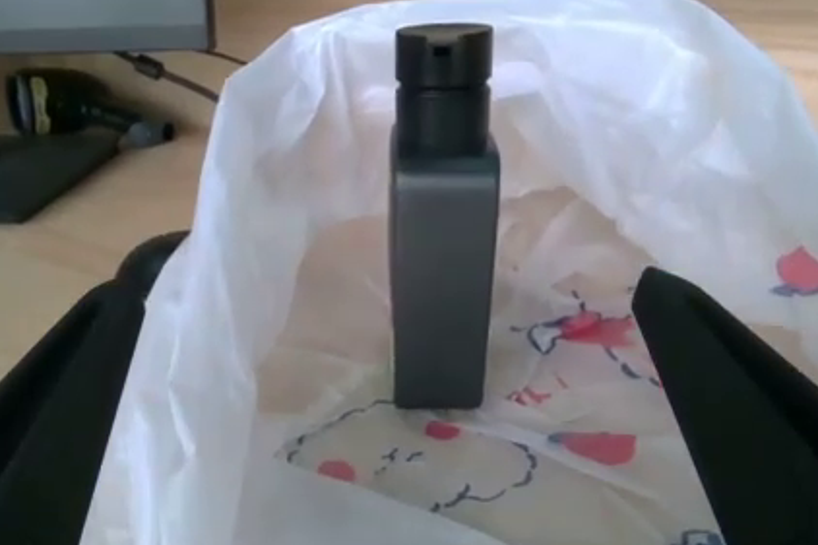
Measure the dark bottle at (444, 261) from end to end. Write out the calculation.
Real size ≈ 15.2 cm
Edges: (444, 24), (444, 408)
Size in pixels = 408 - 24 = 384 px
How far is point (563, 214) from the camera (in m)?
0.35
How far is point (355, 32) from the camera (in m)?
0.29
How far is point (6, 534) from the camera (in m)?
0.07
